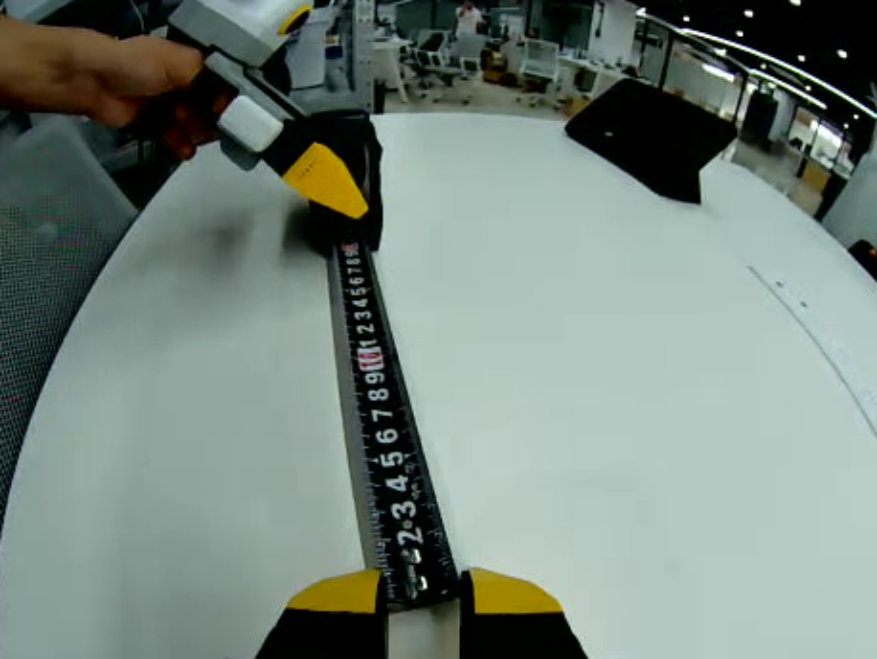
Operator: For a two-finger grasp, how wide is the tape measure at column 397, row 504?
Robot: 0.027 meters
Operator: What distance is the tape measure at column 397, row 504 from the camera at?
Robot: 0.129 meters
